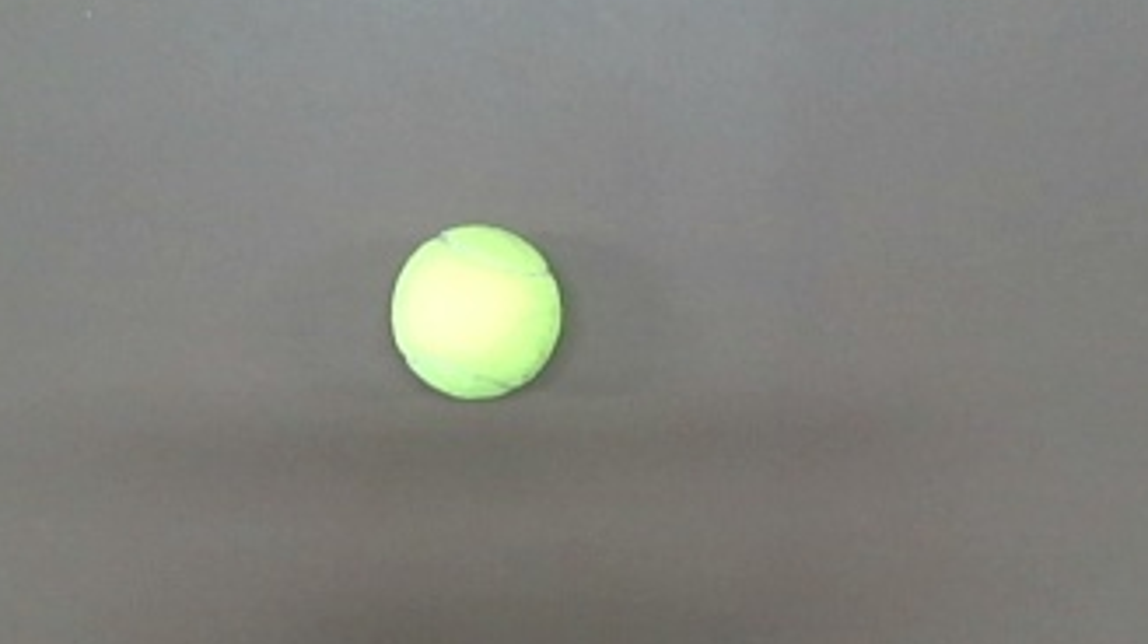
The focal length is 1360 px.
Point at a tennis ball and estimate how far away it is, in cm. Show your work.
Location: (477, 292)
Edge pixels: (476, 225), (476, 397)
Size in the image = 397 - 225 = 172 px
Physical size: about 6.5 cm
Depth = focal length * physical size / size in the image = 1360 * 6.5 / 172 = 51.4 cm
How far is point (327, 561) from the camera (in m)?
0.585
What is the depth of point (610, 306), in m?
0.559
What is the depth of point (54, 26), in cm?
53.2
